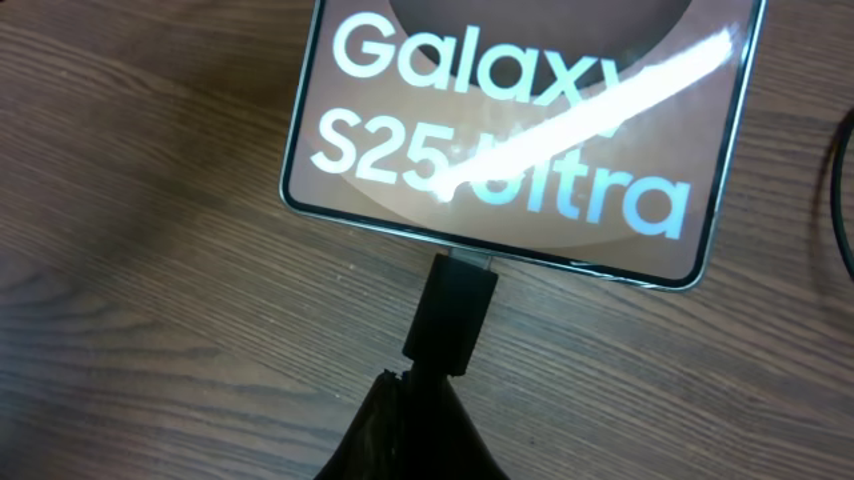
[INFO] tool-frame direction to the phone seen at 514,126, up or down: up
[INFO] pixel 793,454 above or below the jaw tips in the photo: below
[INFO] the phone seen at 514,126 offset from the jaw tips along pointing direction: 0.5 centimeters
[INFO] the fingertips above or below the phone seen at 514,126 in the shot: below
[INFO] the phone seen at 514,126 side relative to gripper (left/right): right
